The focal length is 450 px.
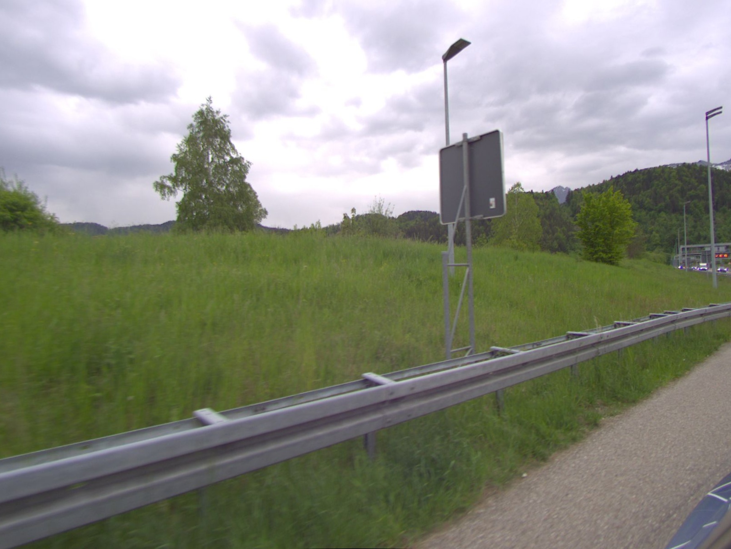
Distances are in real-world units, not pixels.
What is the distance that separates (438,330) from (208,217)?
28.0 m

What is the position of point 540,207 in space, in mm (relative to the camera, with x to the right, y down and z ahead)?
(17902, -6582, 46602)

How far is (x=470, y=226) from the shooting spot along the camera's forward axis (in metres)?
5.69

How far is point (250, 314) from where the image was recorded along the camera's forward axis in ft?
19.5

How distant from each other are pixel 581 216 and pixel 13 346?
123 feet

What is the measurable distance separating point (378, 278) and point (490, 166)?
5.90 metres

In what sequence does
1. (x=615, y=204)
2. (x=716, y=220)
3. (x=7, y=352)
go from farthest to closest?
(x=615, y=204) → (x=716, y=220) → (x=7, y=352)

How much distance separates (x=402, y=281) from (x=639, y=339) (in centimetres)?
471

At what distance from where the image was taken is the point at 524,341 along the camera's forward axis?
760cm

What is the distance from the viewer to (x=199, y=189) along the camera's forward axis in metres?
31.0

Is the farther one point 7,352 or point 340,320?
point 340,320

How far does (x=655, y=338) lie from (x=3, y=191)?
61.2ft

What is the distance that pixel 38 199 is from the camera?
15486 mm

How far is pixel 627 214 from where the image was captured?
1373 inches

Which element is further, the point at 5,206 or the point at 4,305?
the point at 5,206

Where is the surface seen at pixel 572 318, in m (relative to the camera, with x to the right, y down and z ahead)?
(4.36, 0.88, 9.64)

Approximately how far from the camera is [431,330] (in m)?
6.79

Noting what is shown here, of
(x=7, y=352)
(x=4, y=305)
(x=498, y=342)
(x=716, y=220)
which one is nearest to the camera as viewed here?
(x=7, y=352)

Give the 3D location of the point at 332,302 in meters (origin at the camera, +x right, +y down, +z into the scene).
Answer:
(-0.54, 0.44, 7.49)

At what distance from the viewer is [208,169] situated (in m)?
32.2

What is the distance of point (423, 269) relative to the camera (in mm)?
11338

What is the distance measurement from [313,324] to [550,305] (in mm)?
7314
